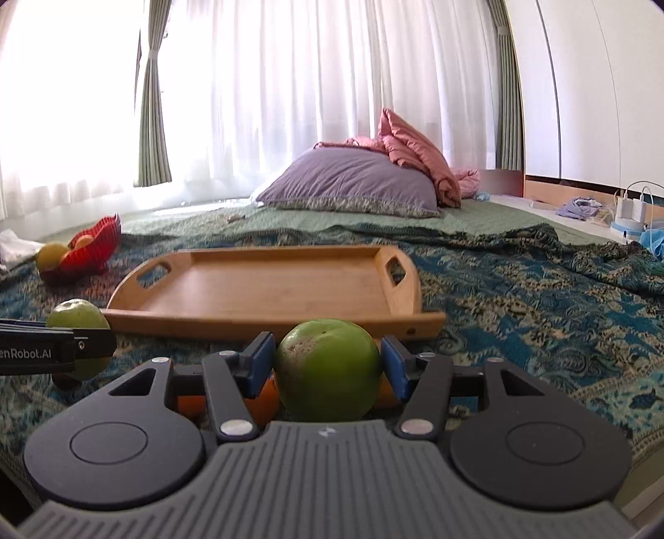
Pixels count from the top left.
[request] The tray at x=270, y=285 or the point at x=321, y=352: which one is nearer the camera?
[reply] The point at x=321, y=352 is nearer the lens.
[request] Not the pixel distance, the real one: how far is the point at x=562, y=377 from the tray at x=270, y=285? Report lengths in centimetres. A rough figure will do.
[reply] ~34 cm
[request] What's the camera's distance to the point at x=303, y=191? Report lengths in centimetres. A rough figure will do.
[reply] 112 cm.
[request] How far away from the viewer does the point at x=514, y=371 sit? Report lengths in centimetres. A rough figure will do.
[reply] Close to 8 cm.
